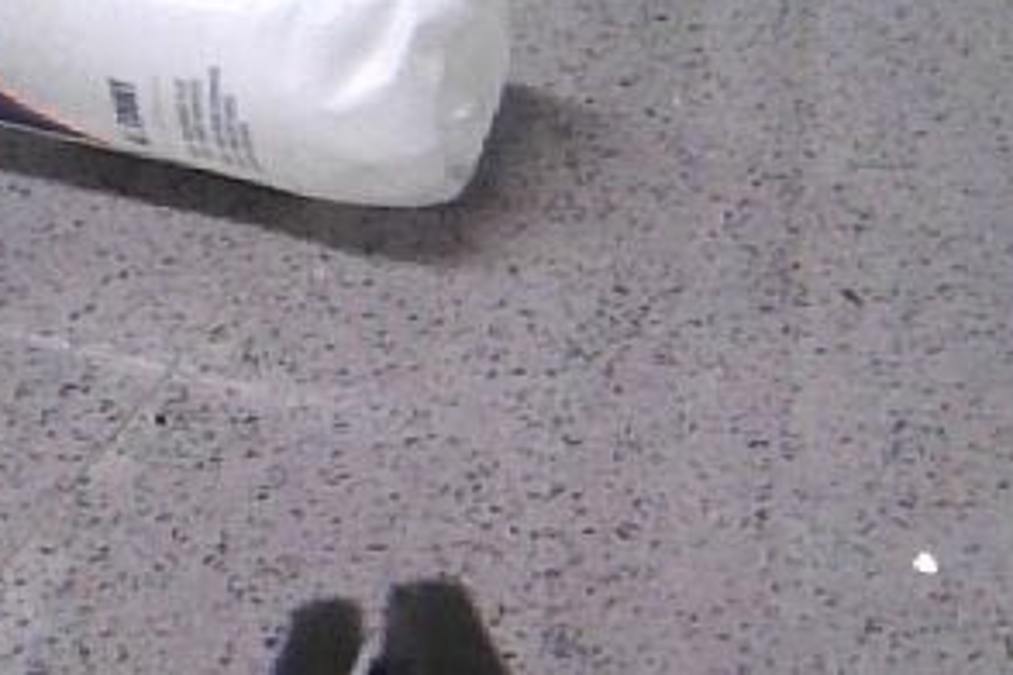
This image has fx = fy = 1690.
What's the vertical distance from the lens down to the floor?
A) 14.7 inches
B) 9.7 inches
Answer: B)
